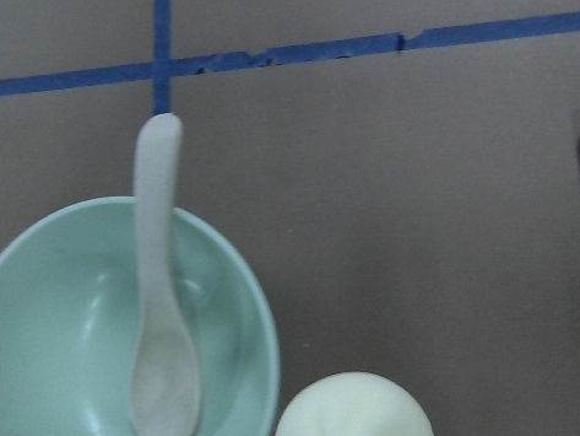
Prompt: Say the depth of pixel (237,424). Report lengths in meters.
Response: Looks like 0.241 m.

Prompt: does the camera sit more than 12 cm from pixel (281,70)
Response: yes

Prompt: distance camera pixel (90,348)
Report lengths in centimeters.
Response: Approximately 27.6 cm.

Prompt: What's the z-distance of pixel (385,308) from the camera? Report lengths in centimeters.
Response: 26.0 cm, roughly.

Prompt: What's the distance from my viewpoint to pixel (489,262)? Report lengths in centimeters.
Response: It's roughly 25.3 cm from the lens.

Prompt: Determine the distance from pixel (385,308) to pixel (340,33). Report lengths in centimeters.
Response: It comes to 13.9 cm.

